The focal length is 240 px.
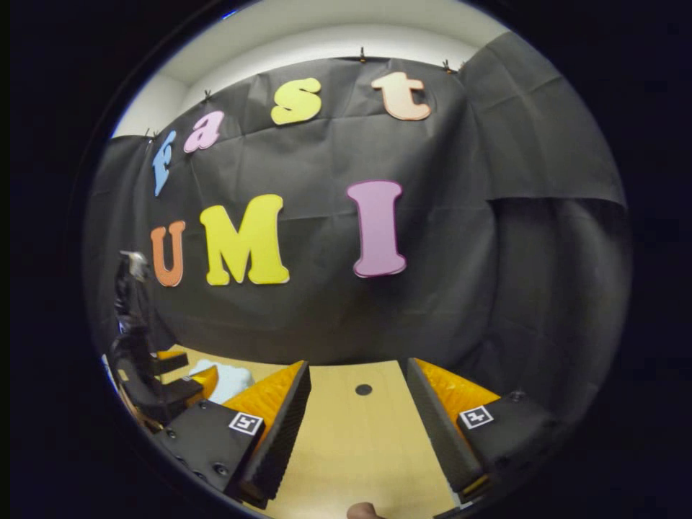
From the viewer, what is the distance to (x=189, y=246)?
715 mm

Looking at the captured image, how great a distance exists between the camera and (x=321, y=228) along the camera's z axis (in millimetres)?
665

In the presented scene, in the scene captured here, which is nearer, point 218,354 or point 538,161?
point 538,161

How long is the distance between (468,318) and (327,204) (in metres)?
0.666

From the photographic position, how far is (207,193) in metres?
0.679

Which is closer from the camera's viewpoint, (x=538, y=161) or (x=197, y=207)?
(x=538, y=161)

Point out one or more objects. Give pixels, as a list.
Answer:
- suitcase (228,378)

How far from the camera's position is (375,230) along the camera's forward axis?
65.2cm

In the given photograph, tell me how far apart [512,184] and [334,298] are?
731 mm

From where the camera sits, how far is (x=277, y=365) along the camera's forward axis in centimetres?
75.1

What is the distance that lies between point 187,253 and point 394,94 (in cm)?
102.0

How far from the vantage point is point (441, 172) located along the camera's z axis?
64.3 centimetres

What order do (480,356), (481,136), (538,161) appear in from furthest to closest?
(480,356), (481,136), (538,161)

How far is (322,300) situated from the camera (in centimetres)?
70.2

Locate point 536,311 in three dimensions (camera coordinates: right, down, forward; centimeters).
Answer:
(62.2, 19.1, 52.8)

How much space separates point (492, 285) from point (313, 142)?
2.775ft

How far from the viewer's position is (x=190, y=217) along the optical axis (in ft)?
2.306

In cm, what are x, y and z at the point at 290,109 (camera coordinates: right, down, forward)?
(-20.7, -60.2, 61.7)
